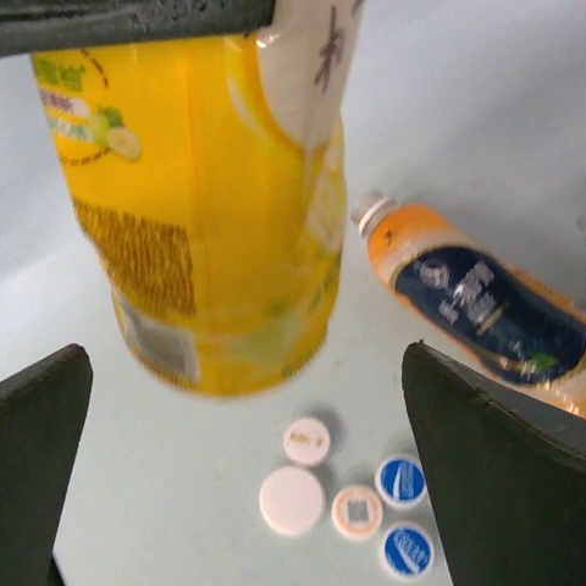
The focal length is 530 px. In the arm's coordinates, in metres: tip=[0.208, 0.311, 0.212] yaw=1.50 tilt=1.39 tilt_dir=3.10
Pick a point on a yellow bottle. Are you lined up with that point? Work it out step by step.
Yellow bottle: at (197, 128)
Spot straight below the gripper: (243, 356)
Error right in the image ≈ 0.009 m, after correcting for the viewing angle (in raw pixels, the point is left of the landing spot)
Error up in the image ≈ -0.005 m, after correcting for the viewing angle (in raw pixels, the point is above the landing spot)
Image right, in the arm's axes = (cos(yaw), sin(yaw)) = (cos(1.50), sin(1.50)) = (0.071, 0.997)
Image up, in the arm's axes = (-sin(yaw), cos(yaw)) = (-0.997, 0.071)
Move = error right * image right + error up * image up = 0.009 * (0.071, 0.997) + (-0.005) * (-0.997, 0.071) = (0.006, 0.009) m
Goal = tip + move = (0.208, 0.311) + (0.006, 0.009) = (0.214, 0.320) m
Distance to move = sqrt(0.006^2 + 0.009^2) = 0.011 m
Lined up (within 0.02 m)? 0.011 < 0.02, so yes
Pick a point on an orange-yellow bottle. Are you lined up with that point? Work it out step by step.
Orange-yellow bottle: at (541, 344)
Spot straight below the gripper: (243, 356)
Error right in the image ≈ 0.138 m
Error up in the image ≈ 0.055 m
Image right, in the arm's axes = (cos(yaw), sin(yaw)) = (cos(1.50), sin(1.50)) = (0.071, 0.997)
Image up, in the arm's axes = (-sin(yaw), cos(yaw)) = (-0.997, 0.071)
Move = error right * image right + error up * image up = 0.138 * (0.071, 0.997) + 0.055 * (-0.997, 0.071) = (-0.045, 0.141) m
Goal = tip + move = (0.208, 0.311) + (-0.045, 0.141) = (0.163, 0.452) m
Distance to move = sqrt((-0.045)^2 + 0.141^2) = 0.148 m
Lined up (within 0.02 m)? 0.148 >= 0.02, so no
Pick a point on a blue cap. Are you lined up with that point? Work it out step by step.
Blue cap: at (402, 476)
Spot straight below the gripper: (243, 356)
Error right in the image ≈ 0.059 m
Error up in the image ≈ -0.004 m
Image right, in the arm's axes = (cos(yaw), sin(yaw)) = (cos(1.50), sin(1.50)) = (0.071, 0.997)
Image up, in the arm's axes = (-sin(yaw), cos(yaw)) = (-0.997, 0.071)
Move = error right * image right + error up * image up = 0.059 * (0.071, 0.997) + (-0.004) * (-0.997, 0.071) = (0.008, 0.059) m
Goal = tip + move = (0.208, 0.311) + (0.008, 0.059) = (0.216, 0.370) m
Distance to move = sqrt(0.008^2 + 0.059^2) = 0.060 m
Lined up (within 0.02 m)? 0.060 >= 0.02, so no
